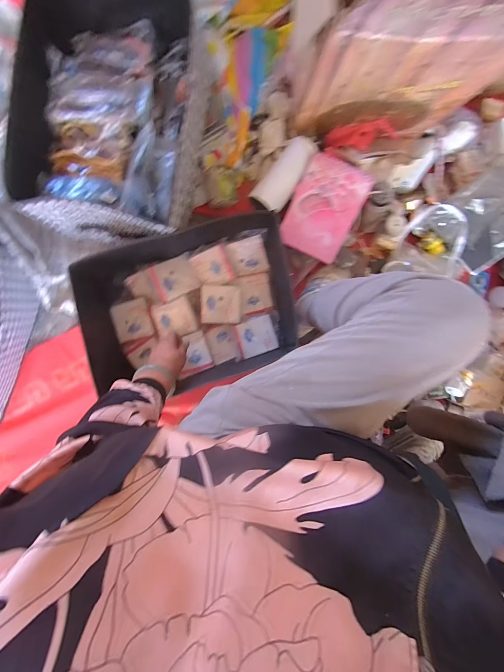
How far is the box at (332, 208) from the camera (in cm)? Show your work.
Edges: (347, 163), (301, 253)
Physical span ≈ 23.1 cm
Apparent span = √((347 - 301)² + (253 - 163)²) = 101 px
Focal length ≈ 300 px
Depth = focal length · physical span / apparent span = 300 · 23.1 / 101 = 68.6 cm
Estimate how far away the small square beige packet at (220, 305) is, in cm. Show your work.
Edges: (200, 305), (241, 305)
Physical span ≈ 9.5 cm
Apparent span = 241 - 200 = 41 px
Depth = focal length · physical span / apparent span = 300 · 9.5 / 41 = 69.5 cm
